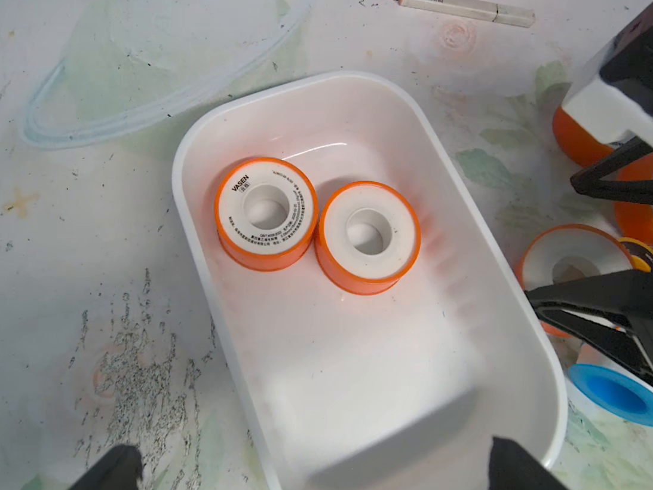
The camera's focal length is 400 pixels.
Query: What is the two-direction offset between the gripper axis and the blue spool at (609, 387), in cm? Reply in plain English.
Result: To center the blue spool at (609, 387) on the tool axis, the gripper moves 19.1 cm to the right and 11.9 cm down.
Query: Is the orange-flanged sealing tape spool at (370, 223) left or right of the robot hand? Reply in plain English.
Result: Horizontally, the orange-flanged sealing tape spool at (370, 223) is offset from the gripper to the right.
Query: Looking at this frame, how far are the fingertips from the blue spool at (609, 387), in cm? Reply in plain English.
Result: The gap between the jaw tips and the blue spool at (609, 387) is about 25.6 cm.
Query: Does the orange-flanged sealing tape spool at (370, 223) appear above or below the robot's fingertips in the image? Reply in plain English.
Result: In the image, the orange-flanged sealing tape spool at (370, 223) is above the robot's fingertips.
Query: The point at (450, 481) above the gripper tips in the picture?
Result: No.
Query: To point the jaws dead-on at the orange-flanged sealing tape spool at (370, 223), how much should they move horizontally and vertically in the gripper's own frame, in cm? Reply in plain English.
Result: The in-plane displacement from the gripper axis to the orange-flanged sealing tape spool at (370, 223) amounts to 4.1 cm to the right and 4.5 cm down.
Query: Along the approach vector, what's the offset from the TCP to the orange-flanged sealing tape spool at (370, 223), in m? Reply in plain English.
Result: Only counting the approach direction, the orange-flanged sealing tape spool at (370, 223) is forward of the fingertip plane by 0.192 m.
